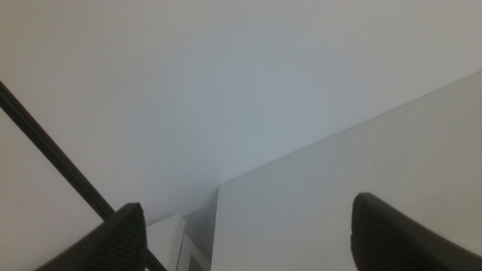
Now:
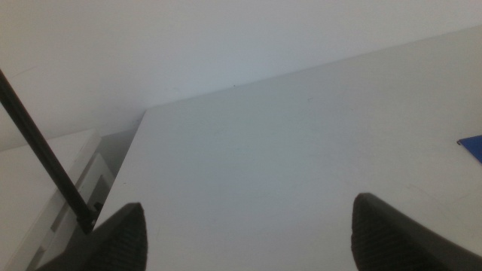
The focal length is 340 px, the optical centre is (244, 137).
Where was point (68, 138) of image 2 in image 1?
[157, 226]
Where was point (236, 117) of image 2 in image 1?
[307, 188]
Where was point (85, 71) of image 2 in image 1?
[162, 165]
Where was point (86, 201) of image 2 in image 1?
out of view
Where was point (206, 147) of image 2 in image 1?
[287, 228]
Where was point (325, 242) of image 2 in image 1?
out of view
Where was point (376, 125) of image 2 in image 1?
[452, 188]
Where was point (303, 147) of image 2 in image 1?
hidden
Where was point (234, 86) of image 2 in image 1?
[295, 150]
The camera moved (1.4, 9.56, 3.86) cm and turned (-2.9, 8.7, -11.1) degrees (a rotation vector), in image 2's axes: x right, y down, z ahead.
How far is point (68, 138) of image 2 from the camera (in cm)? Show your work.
Same point in image 1: (157, 226)
Lens distortion: small
Corrected for the turn = (157, 226) rotated by (2.9, -8.7, 11.1) degrees = (86, 188)
Disparity in y = 188 - 138 = 50 px
Pixels from centre = 188 - 137 = 51 px
Depth = (focal length * move down - pixels from centre * move ahead) / disparity = (340 * 9.56 - 51 * 3.86) / 50 = (3250.4 - 196.86) / 50 = 3053.54 / 50 = 61.1 cm
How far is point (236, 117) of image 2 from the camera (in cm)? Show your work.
Same point in image 1: (307, 188)
Lens distortion: small
Corrected for the turn = (307, 188) rotated by (2.9, -8.7, 11.1) degrees = (246, 176)
Disparity in y = 176 - 117 = 59 px
Pixels from centre = 176 - 137 = 39 px
Depth = (focal length * move down - pixels from centre * move ahead) / disparity = (340 * 9.56 - 39 * 3.86) / 59 = (3250.4 - 150.54) / 59 = 3099.86 / 59 = 52.5 cm
